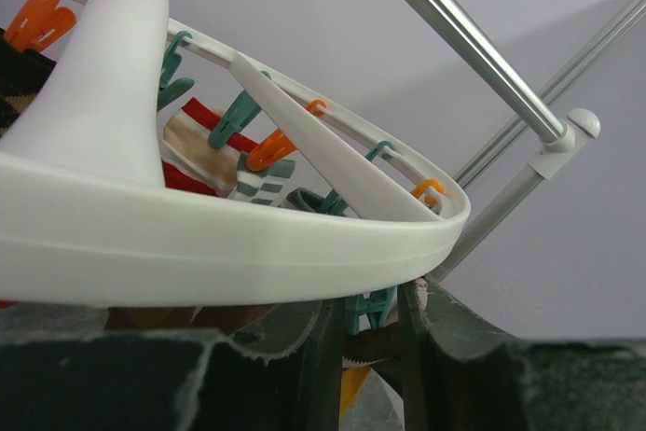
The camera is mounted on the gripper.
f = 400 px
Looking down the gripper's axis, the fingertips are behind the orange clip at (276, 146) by 0.16 m.
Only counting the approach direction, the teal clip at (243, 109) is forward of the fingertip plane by 0.19 m.
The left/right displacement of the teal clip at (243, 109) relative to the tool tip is 0.11 m to the left.
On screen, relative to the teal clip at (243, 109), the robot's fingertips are lower.
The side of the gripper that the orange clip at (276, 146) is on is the left.
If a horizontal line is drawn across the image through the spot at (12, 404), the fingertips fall above it.
